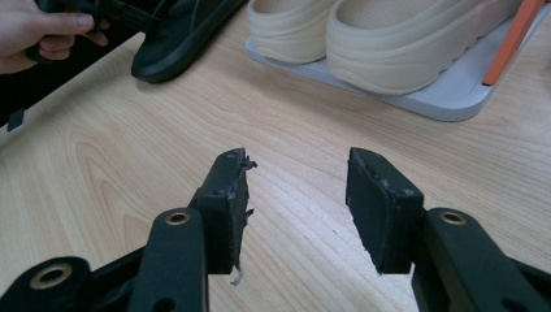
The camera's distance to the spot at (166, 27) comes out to 0.37 m.
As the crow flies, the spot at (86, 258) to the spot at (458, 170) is 0.27 m.
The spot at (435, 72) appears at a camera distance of 0.20 m.
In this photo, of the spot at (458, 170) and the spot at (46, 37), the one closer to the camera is the spot at (458, 170).
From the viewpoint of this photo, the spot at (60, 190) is 0.28 m away.
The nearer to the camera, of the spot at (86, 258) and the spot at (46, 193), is the spot at (86, 258).
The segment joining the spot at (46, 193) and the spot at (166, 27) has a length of 0.24 m.
